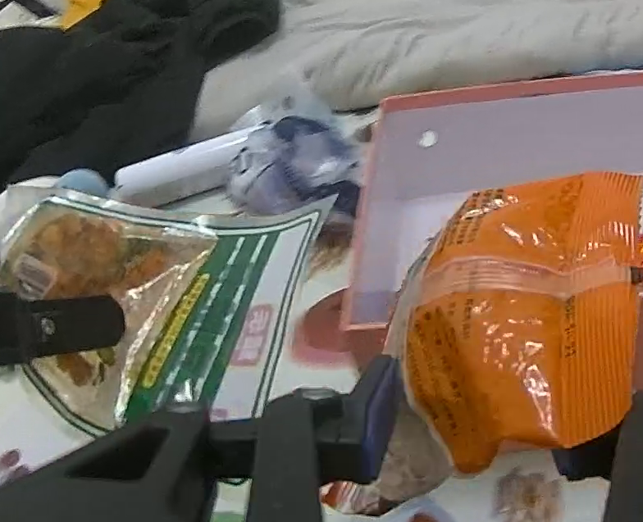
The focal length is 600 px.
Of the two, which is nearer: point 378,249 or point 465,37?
point 378,249

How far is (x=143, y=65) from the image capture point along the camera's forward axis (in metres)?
0.875

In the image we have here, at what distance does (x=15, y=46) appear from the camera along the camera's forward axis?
0.810m

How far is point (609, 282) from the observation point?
97 millimetres

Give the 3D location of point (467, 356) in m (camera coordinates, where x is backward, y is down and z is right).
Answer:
(-0.104, 0.017, 0.025)

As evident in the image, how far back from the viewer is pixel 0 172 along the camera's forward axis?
2.686 feet

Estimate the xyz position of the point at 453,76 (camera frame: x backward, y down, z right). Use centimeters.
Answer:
(-82.0, -26.3, 18.2)

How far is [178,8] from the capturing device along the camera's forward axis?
3.191ft

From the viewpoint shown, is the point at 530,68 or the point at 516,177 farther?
the point at 530,68

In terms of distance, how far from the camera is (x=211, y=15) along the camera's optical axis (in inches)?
34.09

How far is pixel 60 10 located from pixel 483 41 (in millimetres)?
1867

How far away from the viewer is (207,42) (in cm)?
87.0

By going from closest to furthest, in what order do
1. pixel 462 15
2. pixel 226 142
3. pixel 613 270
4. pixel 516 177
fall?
1. pixel 613 270
2. pixel 516 177
3. pixel 226 142
4. pixel 462 15

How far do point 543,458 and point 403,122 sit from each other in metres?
0.361

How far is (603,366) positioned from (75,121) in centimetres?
87.3

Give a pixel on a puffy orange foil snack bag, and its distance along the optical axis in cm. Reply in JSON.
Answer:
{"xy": [528, 306], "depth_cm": 10.2}

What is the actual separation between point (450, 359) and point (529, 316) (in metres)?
0.016

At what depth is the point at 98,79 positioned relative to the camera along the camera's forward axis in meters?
0.825
